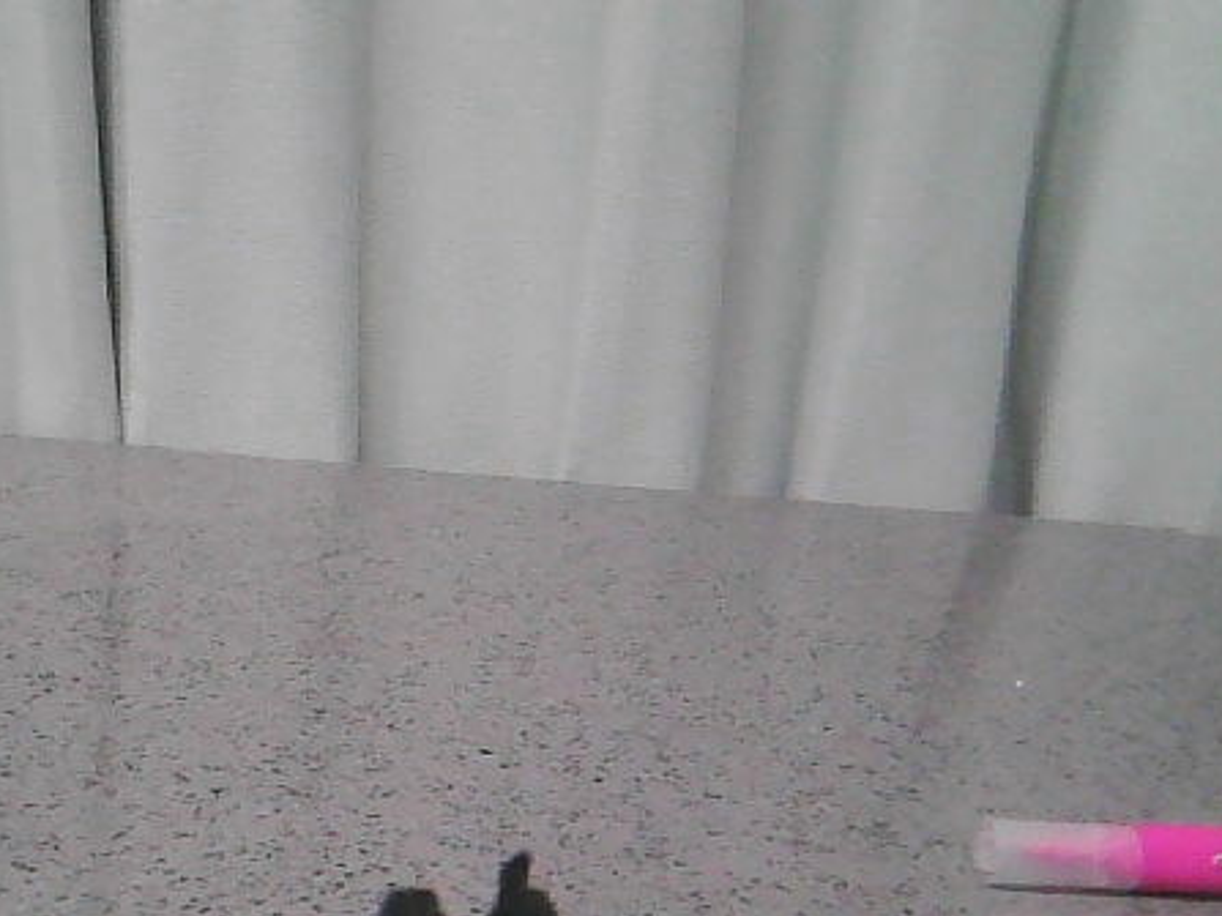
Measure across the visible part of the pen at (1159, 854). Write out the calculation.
Physical size ≈ 1.6 cm
Edges: (1158, 892), (1160, 824)
Size in the image = √((1160 − 1158)² + (892 − 824)²) = 68 px
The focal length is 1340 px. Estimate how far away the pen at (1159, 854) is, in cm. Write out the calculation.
Distance = focal length × physical size / size in the image = 1340 × 1.6 / 68 = 31.5 cm
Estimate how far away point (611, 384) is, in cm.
59.0
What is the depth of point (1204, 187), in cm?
56.7
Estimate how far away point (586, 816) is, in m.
0.333
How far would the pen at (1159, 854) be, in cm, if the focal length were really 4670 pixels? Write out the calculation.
Distance = focal length × physical size / size in the image = 4670 × 1.6 / 68 = 109.9 cm
